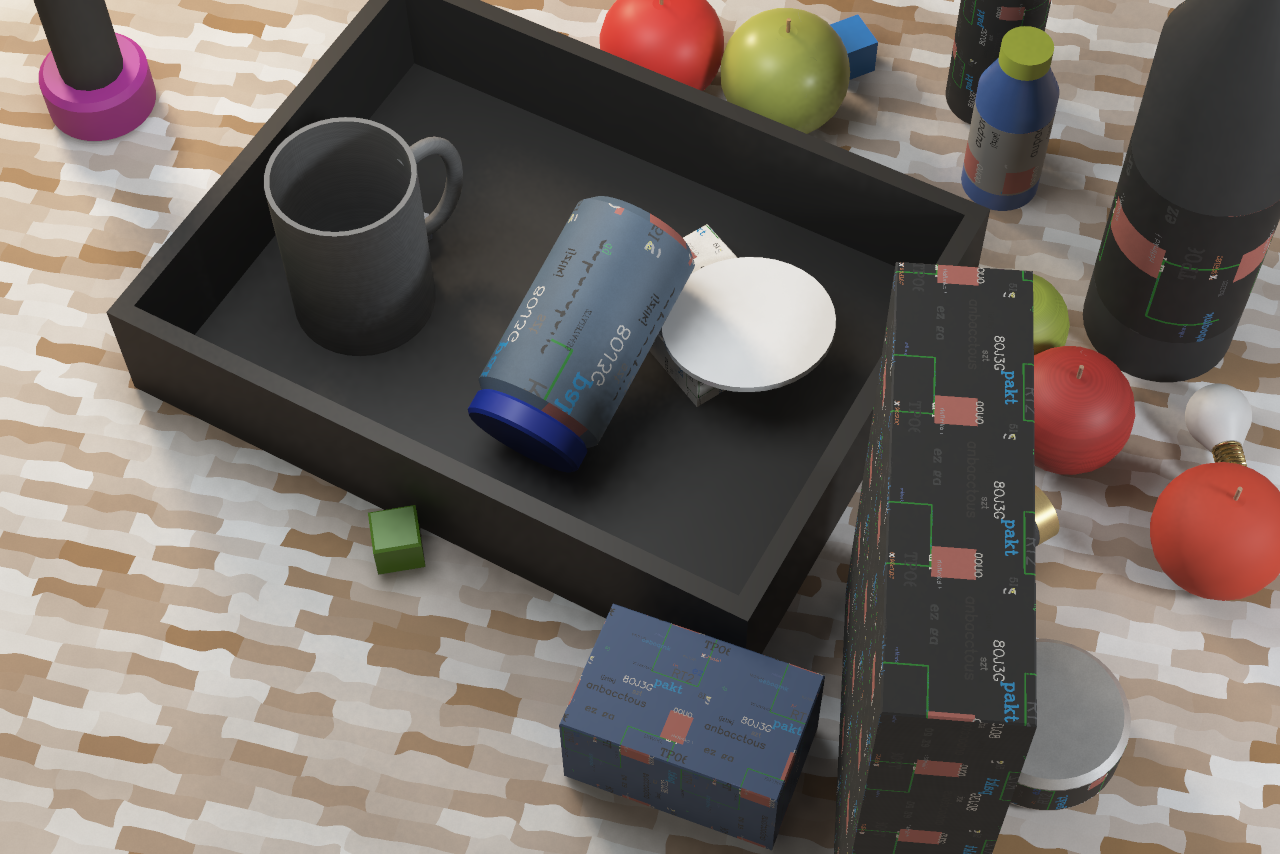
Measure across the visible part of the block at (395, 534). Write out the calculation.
Actual size: about 3.4 cm
Opposite edges: (391, 509), (401, 570)
Apparent size = sqrt((401 - 391)^2 + (570 - 509)^2) = 62 px
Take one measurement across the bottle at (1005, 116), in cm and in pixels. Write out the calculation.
Actual size: about 4.6 cm
Opposite edges: (973, 110), (1051, 126)
Apparent size = sqrt((1051 - 973)^2 + (126 - 110)^2) = 80 px
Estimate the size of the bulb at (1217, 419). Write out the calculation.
Actual size: about 4.1 cm
Opposite edges: (1213, 457), (1222, 384)
Apparent size = sqrt((1222 - 1213)^2 + (457 - 384)^2) = 74 px
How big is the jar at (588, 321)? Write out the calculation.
Actual size: about 15.0 cm
Opposite edges: (516, 450), (649, 214)
Apparent size = sqrt((649 - 516)^2 + (450 - 214)^2) = 271 px
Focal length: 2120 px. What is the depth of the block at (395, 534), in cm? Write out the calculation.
Depth = focal length * actual size / apparent size = 2120 * 3.4 / 62 = 116.3 cm
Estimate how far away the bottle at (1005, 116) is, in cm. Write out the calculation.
Depth = focal length * actual size / apparent size = 2120 * 4.6 / 80 = 121.9 cm
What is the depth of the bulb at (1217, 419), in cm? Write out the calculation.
Depth = focal length * actual size / apparent size = 2120 * 4.1 / 74 = 117.5 cm
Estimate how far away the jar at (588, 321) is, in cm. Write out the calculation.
Depth = focal length * actual size / apparent size = 2120 * 15.0 / 271 = 117.3 cm
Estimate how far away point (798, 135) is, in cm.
123.9
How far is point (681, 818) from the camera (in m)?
1.091
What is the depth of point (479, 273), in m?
1.277
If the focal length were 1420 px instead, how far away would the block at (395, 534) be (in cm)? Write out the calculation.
Depth = focal length * actual size / apparent size = 1420 * 3.4 / 62 = 77.9 cm
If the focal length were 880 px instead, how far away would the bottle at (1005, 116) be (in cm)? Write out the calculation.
Depth = focal length * actual size / apparent size = 880 * 4.6 / 80 = 50.6 cm
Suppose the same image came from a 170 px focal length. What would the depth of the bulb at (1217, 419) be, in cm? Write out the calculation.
Depth = focal length * actual size / apparent size = 170 * 4.1 / 74 = 9.4 cm
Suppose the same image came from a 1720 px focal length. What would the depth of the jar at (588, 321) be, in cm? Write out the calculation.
Depth = focal length * actual size / apparent size = 1720 * 15.0 / 271 = 95.2 cm
